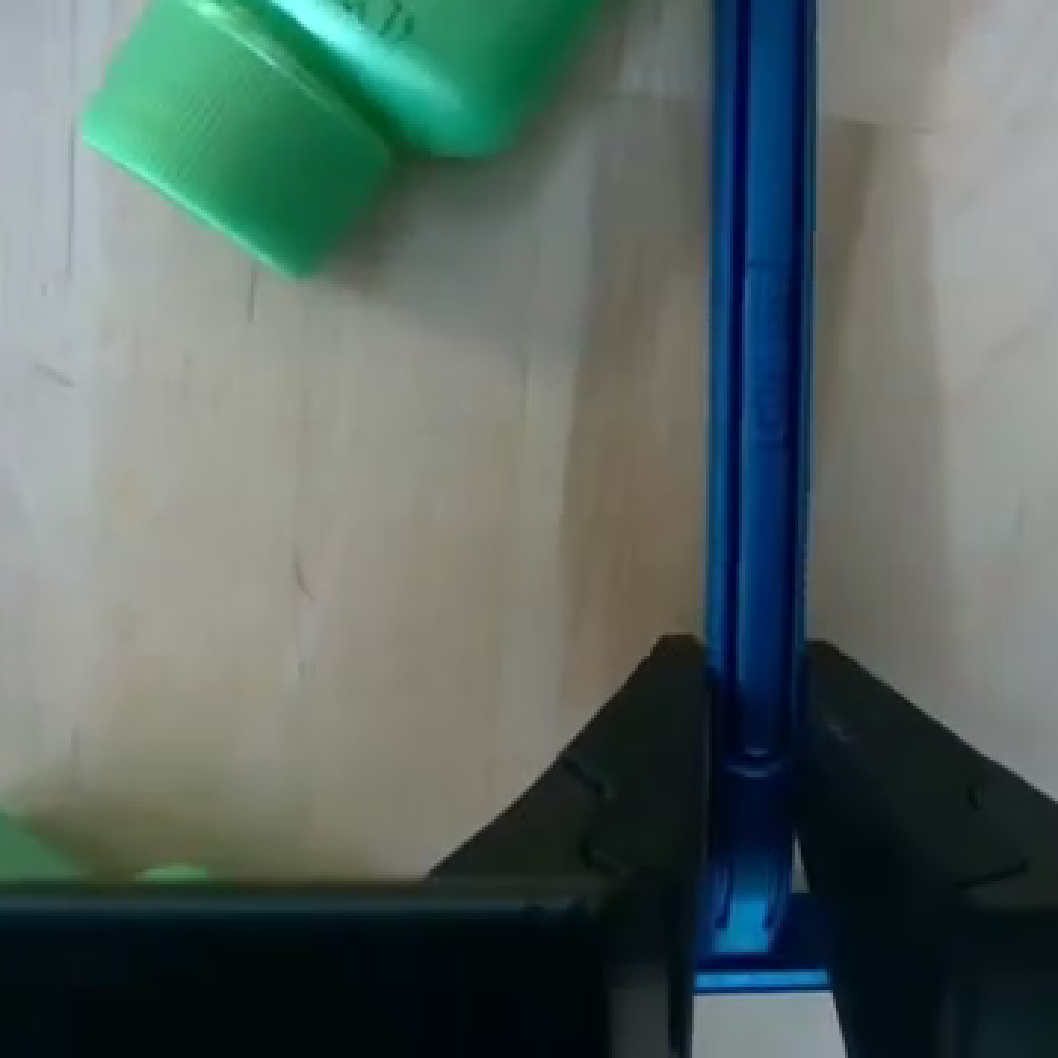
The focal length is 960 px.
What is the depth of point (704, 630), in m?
0.098
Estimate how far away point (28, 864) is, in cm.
9.3
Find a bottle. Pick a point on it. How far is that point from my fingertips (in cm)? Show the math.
Where the fingertips would meet: at (744, 702), depth: about 11.0 cm
Bottle: at (273, 93), depth: about 8.0 cm
Ahead = object depth - fingertip depth = 8.0 - 11.0 = -3.0 cm
Right of the fingertips: about -4.2 cm
Down from the fingertips: about -5.6 cm
Straight-line distance = sqrt(ahead^2 + right^2 + down^2) = sqrt((-3.0)^2 + (-4.2)^2 + (-5.6)^2) = 7.6 cm
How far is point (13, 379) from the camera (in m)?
0.092
